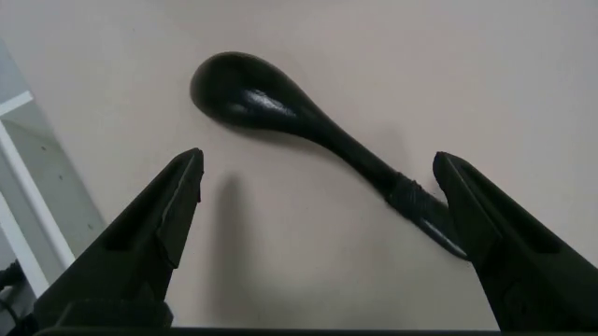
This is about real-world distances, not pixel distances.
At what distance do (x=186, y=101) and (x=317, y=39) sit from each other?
0.323ft

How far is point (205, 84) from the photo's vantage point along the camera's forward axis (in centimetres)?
15.8

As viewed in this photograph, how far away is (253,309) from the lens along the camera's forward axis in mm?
154

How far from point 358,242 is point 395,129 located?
0.255 ft

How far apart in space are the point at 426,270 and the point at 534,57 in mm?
195

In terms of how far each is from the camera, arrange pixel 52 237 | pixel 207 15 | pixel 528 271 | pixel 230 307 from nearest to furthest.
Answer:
pixel 528 271 < pixel 230 307 < pixel 207 15 < pixel 52 237

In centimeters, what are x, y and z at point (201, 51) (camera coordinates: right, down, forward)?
(-6.0, -7.3, 19.7)

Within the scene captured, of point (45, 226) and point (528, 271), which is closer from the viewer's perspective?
point (528, 271)

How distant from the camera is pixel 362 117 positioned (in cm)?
19.8

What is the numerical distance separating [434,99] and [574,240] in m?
0.12

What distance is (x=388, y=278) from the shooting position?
0.17 m

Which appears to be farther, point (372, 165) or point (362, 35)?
point (362, 35)

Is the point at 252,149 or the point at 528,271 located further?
the point at 252,149

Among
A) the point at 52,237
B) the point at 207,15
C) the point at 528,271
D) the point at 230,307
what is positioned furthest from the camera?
the point at 52,237

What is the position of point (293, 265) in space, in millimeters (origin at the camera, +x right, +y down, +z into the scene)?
(-1, 53, 163)

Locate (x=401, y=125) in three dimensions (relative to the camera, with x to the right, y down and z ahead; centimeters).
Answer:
(6.9, -2.6, 20.0)

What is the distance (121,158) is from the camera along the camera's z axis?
0.17m

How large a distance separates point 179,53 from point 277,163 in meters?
0.10

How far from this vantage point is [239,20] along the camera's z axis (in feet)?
0.69

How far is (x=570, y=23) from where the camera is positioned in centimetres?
25.6

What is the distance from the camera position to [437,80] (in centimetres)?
21.7

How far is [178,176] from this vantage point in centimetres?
10.6

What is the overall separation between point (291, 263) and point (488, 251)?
99 mm
